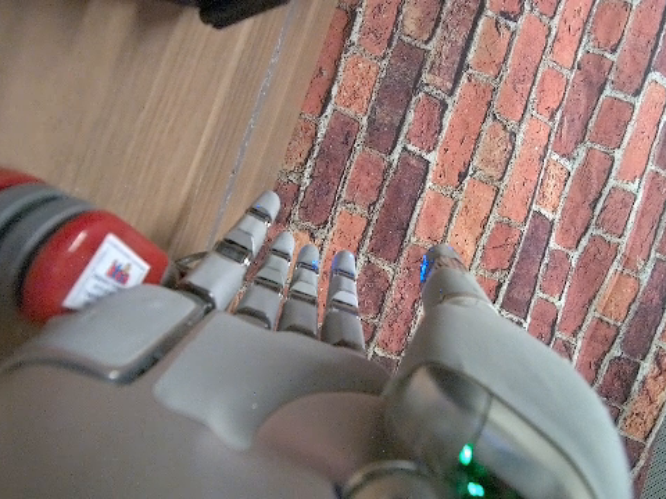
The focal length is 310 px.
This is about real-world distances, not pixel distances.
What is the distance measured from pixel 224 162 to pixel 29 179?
6.25 inches

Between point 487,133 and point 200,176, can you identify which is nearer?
point 200,176

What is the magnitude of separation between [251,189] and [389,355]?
1.274 feet

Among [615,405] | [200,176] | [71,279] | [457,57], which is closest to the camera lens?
[71,279]

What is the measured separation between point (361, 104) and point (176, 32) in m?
0.473

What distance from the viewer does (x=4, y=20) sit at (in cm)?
6.6

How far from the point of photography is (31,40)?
7.2 centimetres

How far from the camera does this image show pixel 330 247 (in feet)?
1.817

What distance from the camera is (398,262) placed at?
0.571 meters

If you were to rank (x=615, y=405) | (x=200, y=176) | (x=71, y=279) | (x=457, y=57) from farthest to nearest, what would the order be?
(x=615, y=405)
(x=457, y=57)
(x=200, y=176)
(x=71, y=279)

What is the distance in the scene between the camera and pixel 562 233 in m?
0.610

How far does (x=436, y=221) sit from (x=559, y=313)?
31.1 cm

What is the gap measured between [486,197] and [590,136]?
0.783ft

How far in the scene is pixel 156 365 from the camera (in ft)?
0.196

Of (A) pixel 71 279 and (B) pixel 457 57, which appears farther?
(B) pixel 457 57

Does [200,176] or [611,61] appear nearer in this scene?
[200,176]

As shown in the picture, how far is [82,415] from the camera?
0.047 m

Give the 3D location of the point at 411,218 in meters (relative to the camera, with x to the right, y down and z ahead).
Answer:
(0.143, -0.052, 0.569)

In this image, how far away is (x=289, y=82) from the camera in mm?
367

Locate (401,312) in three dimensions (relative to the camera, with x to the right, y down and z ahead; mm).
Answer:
(128, 110, 574)

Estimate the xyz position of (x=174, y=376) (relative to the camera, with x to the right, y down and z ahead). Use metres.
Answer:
(-0.030, 0.022, 0.057)

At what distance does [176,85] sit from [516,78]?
643 millimetres

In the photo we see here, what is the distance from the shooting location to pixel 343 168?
55.4 centimetres
